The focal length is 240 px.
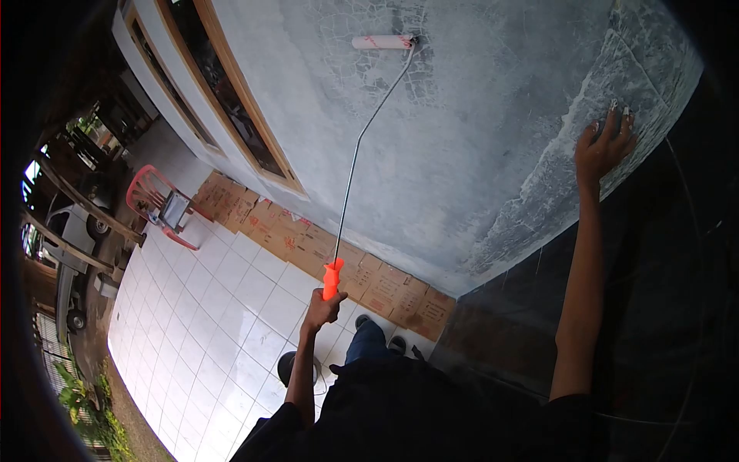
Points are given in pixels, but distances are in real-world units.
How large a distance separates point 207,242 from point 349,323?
1.483 metres

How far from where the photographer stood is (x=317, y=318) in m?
0.468

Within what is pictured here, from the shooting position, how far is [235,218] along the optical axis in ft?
5.967

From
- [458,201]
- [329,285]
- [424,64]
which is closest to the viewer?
[424,64]

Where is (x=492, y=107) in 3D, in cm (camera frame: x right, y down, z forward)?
(19.5, -22.8, 33.9)

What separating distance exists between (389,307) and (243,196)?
5.276 feet

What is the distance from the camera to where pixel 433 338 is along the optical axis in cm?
142.4

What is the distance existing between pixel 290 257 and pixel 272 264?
170 mm

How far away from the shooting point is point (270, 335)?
4.891ft

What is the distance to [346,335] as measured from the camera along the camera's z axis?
1.436 m

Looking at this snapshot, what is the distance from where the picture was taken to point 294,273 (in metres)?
1.639

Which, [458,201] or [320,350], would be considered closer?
[458,201]

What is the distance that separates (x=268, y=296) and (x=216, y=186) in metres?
1.355

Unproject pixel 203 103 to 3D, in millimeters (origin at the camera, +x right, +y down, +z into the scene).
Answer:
(-899, -669, 793)

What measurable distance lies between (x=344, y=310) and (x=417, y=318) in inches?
19.24

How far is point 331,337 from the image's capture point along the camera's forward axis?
1.453 meters

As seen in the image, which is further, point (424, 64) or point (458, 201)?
point (458, 201)

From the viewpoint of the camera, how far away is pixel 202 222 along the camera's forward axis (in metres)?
1.848

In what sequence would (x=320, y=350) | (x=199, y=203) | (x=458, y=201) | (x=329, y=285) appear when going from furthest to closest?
(x=199, y=203) > (x=320, y=350) > (x=458, y=201) > (x=329, y=285)

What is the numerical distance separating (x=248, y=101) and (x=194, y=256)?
1770 mm

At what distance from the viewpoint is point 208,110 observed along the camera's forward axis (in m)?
0.875

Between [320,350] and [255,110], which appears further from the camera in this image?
[320,350]

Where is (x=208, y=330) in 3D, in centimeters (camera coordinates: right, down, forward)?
(-144.9, 78.6, 145.7)
